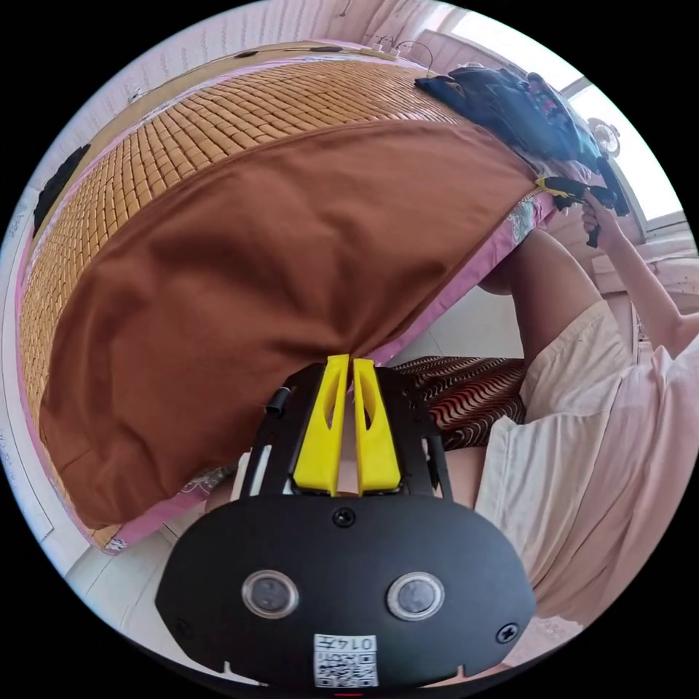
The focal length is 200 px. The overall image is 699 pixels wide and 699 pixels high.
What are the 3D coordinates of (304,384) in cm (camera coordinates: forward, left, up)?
(9.8, 2.3, -1.4)

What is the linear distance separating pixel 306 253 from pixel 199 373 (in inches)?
5.49

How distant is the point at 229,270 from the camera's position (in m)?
0.149

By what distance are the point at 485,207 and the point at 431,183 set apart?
10.1 cm

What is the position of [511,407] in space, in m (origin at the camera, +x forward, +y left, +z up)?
(0.251, -0.243, -0.078)

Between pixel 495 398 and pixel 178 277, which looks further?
pixel 495 398

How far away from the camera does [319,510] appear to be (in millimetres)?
47

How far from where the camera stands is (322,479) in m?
0.060

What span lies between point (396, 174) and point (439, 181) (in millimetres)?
70

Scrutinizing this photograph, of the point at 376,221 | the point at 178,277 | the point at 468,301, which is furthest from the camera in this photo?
the point at 468,301

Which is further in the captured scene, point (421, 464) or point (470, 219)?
point (470, 219)

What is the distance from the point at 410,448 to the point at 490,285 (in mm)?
628

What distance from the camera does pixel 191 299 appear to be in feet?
0.445

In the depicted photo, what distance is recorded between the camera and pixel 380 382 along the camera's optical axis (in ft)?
0.333

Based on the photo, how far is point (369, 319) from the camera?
0.645 ft

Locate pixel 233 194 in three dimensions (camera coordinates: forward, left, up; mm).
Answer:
(128, 106, 144)

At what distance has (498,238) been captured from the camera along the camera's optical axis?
24.7 cm

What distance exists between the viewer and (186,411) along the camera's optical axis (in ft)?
0.457

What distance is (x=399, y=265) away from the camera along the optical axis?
192mm

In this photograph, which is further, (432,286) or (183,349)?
(432,286)

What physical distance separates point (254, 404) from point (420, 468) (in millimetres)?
147

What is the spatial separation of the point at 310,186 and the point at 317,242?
0.063 metres

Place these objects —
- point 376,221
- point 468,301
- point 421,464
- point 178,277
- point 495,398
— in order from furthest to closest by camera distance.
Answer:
point 468,301, point 495,398, point 376,221, point 178,277, point 421,464
